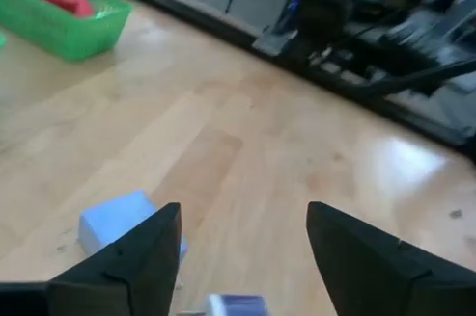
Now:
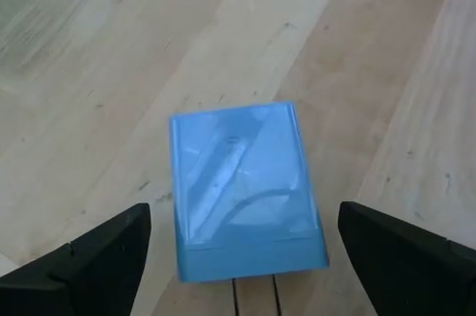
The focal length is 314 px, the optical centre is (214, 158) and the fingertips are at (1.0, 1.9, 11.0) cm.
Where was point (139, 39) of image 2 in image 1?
[72, 156]
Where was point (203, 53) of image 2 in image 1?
[111, 169]
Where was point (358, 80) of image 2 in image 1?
[193, 193]
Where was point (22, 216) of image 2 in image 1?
out of view
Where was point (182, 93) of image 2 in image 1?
[94, 188]
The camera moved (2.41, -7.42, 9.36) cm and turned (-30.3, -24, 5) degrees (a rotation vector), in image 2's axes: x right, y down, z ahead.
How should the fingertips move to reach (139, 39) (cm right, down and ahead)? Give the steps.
In image 1: (72, 156)
Lens distortion: small
With the camera's turn undone = (72, 156) rotated by (30.3, 24, -5) degrees = (198, -13)
Disparity in x = 198 − 139 = 59 px
Pixels from centre = 198 − 214 = -16 px
Depth = (focal length × move right − pixels from centre × move ahead) ÷ disparity = (314 × 2.41 − (-16) × 9.36) ÷ 59 = (756.74 − (-149.76)) ÷ 59 = 906.5 ÷ 59 = 15.4 cm
Right of the camera = (x − centre x) × depth ÷ focal length = (139 − 214) × 15.4 ÷ 314 = -3.7 cm
Down from the camera = (y − centre y) × depth ÷ focal length = (39 − 158) × 15.4 ÷ 314 = -5.8 cm
Offset = (right, down, depth) − fingertips = (-3.7, -5.8, 15.4) − (1.0, 1.9, 11.0) = (-4.7, -7.7, 4.4) cm
Between the fingers? no
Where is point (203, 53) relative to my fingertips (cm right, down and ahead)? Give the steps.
In image 1: (111, 169)
Lens distortion: small
With the camera's turn undone = (111, 169) rotated by (30.3, 24, -5) degrees = (238, -5)
Disparity in y = -5 − 53 = -58 px
Pixels from centre = -5 − 158 = -163 px
Depth = (focal length × move down − pixels from centre × move ahead) ÷ disparity = (314 × (-7.42) − (-163) × 9.36) ÷ (-58) = (-2329.88 − (-1525.68)) ÷ (-58) = -804.2 ÷ (-58) = 13.9 cm
Right of the camera = (x − centre x) × depth ÷ focal length = (203 − 214) × 13.9 ÷ 314 = -0.5 cm
Down from the camera = (y − centre y) × depth ÷ focal length = (53 − 158) × 13.9 ÷ 314 = -4.6 cm
Offset = (right, down, depth) − fingertips = (-0.5, -4.6, 13.9) − (1.0, 1.9, 11.0) = (-1.5, -6.5, 2.9) cm
Between the fingers? no
